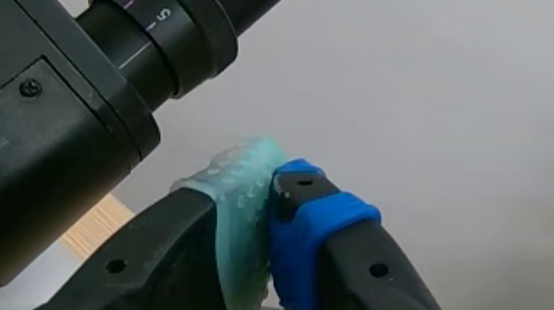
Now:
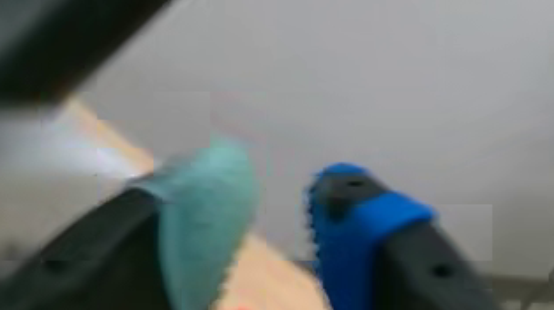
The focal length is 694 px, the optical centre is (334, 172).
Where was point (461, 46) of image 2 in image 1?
[465, 108]
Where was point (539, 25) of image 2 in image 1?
[543, 90]
